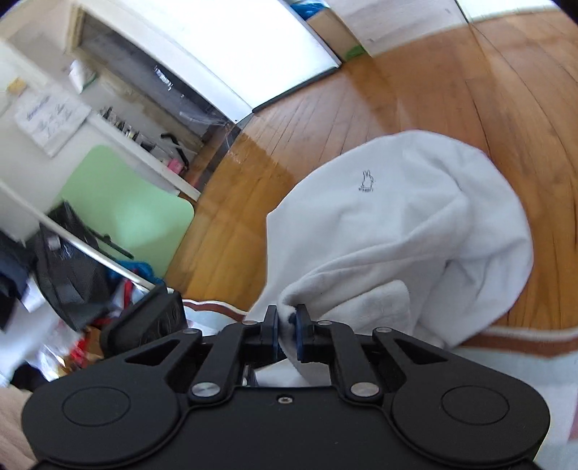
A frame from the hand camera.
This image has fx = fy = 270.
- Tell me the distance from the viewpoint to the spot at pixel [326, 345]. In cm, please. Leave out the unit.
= 9.0
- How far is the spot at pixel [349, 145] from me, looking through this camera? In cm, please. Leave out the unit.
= 55.3
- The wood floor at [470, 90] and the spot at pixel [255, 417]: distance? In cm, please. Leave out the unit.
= 60.3
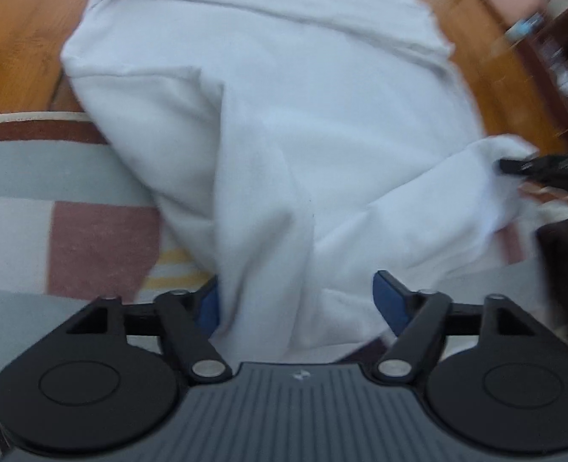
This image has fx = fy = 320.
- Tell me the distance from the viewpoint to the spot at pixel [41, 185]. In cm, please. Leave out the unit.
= 14.8
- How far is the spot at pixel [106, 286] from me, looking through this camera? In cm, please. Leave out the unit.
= 15.0
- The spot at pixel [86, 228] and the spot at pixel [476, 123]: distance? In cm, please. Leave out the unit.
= 44.0
